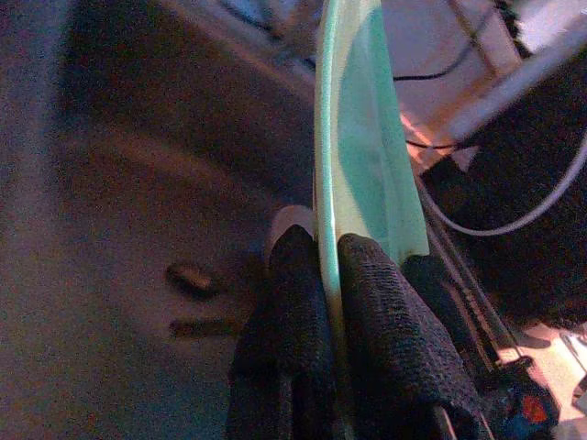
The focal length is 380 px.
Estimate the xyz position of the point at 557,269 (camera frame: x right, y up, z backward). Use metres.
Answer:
(0.342, -0.058, -0.477)

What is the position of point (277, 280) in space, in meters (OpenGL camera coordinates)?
(-0.003, -0.011, -0.073)

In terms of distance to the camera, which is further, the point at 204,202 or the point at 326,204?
the point at 204,202

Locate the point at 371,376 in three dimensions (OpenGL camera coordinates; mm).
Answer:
(13, -25, -61)

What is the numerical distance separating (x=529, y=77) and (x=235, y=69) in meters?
0.424

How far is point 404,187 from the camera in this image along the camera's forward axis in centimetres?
21.6

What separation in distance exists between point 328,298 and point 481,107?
2.037ft

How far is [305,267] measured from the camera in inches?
2.96

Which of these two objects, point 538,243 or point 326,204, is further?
point 538,243

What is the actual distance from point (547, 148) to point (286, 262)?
0.557m

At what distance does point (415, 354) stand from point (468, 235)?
56.0 cm

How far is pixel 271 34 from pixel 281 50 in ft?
0.092

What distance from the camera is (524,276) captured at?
50.2cm

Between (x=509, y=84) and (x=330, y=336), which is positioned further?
(x=509, y=84)

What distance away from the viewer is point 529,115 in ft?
1.724

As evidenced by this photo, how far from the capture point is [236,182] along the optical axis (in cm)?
55.5

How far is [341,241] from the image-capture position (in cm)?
8.2

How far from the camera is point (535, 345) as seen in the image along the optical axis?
519 mm

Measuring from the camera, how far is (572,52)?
501 mm

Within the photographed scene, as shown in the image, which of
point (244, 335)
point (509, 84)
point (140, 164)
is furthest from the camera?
point (509, 84)

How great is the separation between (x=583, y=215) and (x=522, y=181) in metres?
0.085

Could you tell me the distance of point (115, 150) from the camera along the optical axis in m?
0.429

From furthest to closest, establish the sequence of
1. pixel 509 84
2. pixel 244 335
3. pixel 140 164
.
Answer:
pixel 509 84 > pixel 140 164 > pixel 244 335
